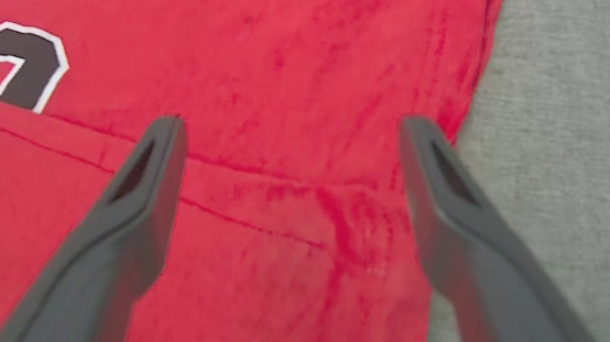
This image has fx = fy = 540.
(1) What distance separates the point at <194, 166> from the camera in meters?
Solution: 0.169 m
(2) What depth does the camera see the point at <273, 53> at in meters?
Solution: 0.186 m
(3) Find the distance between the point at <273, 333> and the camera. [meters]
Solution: 0.151 m
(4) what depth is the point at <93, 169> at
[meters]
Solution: 0.177 m
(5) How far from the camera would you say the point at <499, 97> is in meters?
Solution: 0.171 m
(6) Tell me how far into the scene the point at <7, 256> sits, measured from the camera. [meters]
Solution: 0.172 m
